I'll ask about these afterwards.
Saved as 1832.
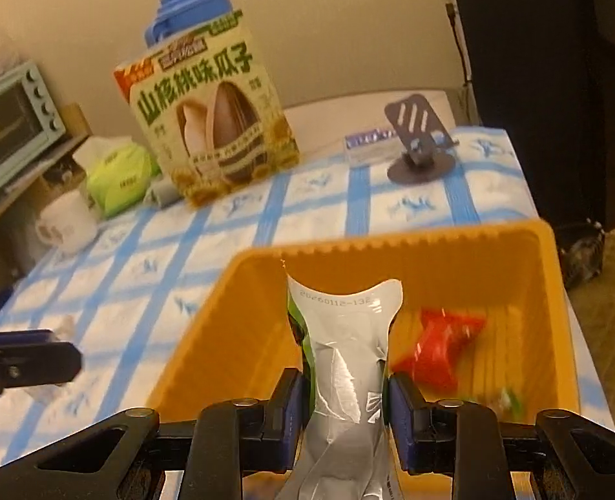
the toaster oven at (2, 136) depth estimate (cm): 126
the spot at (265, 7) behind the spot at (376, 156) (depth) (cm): 55
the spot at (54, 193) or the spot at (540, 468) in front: spot at (540, 468)
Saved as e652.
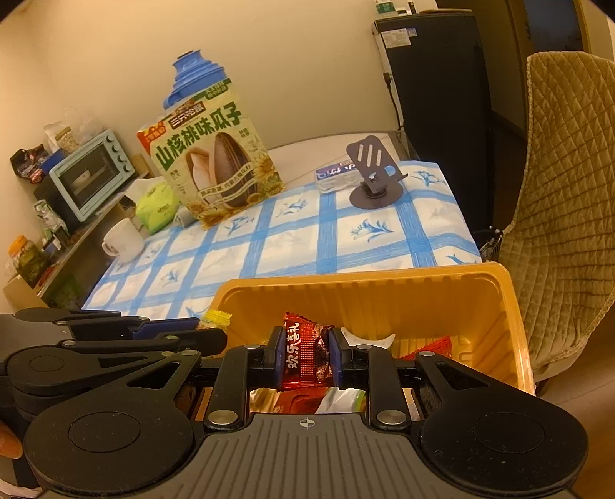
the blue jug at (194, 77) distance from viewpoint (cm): 46
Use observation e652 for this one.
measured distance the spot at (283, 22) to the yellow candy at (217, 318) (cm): 110
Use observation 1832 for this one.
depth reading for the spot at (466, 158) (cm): 57
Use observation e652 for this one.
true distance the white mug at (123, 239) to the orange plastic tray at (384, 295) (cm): 60
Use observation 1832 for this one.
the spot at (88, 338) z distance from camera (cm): 54
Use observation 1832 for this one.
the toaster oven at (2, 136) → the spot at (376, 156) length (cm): 124
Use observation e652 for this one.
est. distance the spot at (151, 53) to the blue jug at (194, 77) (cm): 80
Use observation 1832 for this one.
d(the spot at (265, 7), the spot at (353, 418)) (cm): 129
